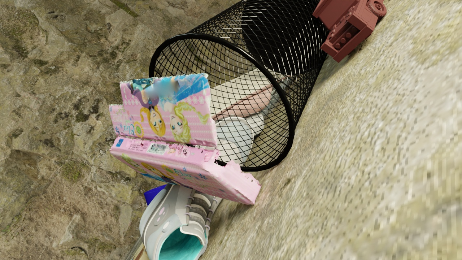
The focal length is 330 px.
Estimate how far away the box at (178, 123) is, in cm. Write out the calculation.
Opposite edges: (120, 84), (253, 203)
Actual size ≈ 22.0 cm
Size in the image = √((253 - 120)² + (203 - 84)²) = 178 px
Depth = focal length · actual size / size in the image = 330 · 22.0 / 178 = 40.8 cm
